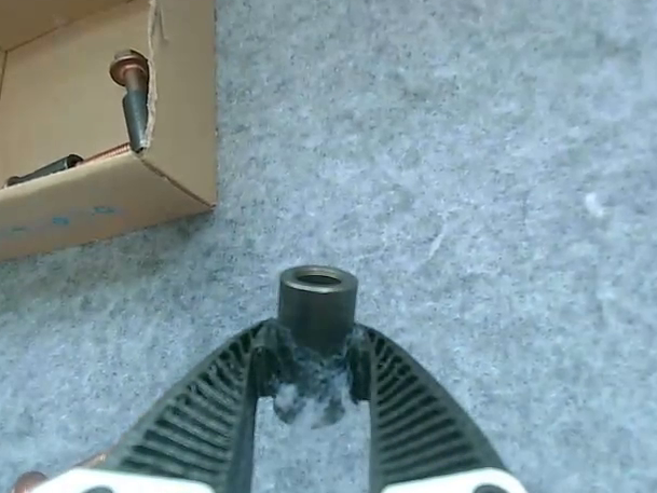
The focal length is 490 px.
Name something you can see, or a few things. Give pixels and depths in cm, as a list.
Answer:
- dark sleeve (318, 301): 10.2 cm

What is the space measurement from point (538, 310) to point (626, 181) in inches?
2.02

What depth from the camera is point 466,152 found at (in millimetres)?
181

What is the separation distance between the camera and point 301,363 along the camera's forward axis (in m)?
0.10

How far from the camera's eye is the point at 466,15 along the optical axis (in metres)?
0.20

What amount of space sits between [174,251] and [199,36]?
0.10 m

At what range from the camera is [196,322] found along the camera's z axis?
7.97 inches

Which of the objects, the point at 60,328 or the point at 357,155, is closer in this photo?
the point at 357,155

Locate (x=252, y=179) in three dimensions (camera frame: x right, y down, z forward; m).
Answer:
(-0.033, -0.029, 0.214)

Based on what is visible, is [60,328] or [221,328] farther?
[60,328]

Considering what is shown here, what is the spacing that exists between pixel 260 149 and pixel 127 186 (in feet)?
0.19

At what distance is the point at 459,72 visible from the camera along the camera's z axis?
7.57 inches

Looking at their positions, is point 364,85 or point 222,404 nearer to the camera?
point 222,404

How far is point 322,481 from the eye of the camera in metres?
0.17

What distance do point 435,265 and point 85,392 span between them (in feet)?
0.52

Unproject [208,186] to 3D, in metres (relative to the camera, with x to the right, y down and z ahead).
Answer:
(-0.052, -0.026, 0.212)

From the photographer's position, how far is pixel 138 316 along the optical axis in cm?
21.4

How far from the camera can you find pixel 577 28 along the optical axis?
0.18 meters
